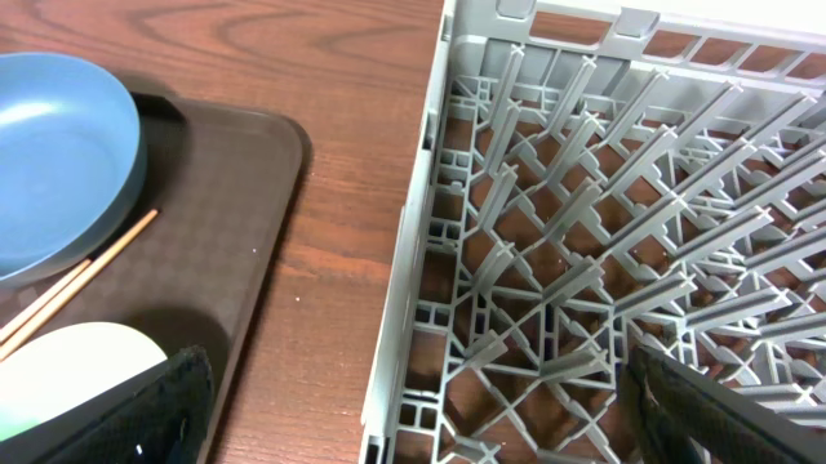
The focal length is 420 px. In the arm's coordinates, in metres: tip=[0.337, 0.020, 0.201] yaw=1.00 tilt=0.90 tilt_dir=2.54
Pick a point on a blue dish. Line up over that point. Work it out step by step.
Blue dish: at (72, 154)
Going straight down, the gripper lands at: (400, 416)
Gap right in the image ≈ -0.280 m
Gap up in the image ≈ 0.204 m
Image right, in the arm's axes = (cos(yaw), sin(yaw)) = (cos(1.00), sin(1.00)) = (0.540, 0.841)
Image up, in the arm's axes = (-sin(yaw), cos(yaw)) = (-0.841, 0.540)
Move = gap right × image right + gap up × image up = -0.280 × (0.540, 0.841) + 0.204 × (-0.841, 0.540) = (-0.323, -0.125) m
Target = tip + move = (0.337, 0.020) + (-0.323, -0.125) = (0.014, -0.105) m
Length of the move = √((-0.323)² + (-0.125)²) = 0.346 m
Lined up already (within 0.02 m)? 0.346 ≥ 0.02, so no
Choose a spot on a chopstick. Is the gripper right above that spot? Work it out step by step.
Chopstick: at (65, 294)
Going straight down, the gripper lands at: (400, 416)
Gap right in the image ≈ -0.243 m
Gap up in the image ≈ 0.082 m
Image right, in the arm's axes = (cos(yaw), sin(yaw)) = (cos(1.00), sin(1.00)) = (0.540, 0.841)
Image up, in the arm's axes = (-sin(yaw), cos(yaw)) = (-0.841, 0.540)
Move = gap right × image right + gap up × image up = -0.243 × (0.540, 0.841) + 0.082 × (-0.841, 0.540) = (-0.200, -0.160) m
Target = tip + move = (0.337, 0.020) + (-0.200, -0.160) = (0.137, -0.140) m
Length of the move = √((-0.200)² + (-0.160)²) = 0.256 m
Lined up (within 0.02 m)? 0.256 ≥ 0.02, so no
